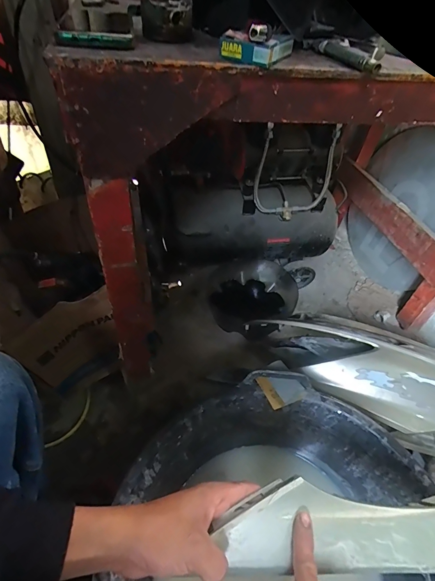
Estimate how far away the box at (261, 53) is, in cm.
35.2
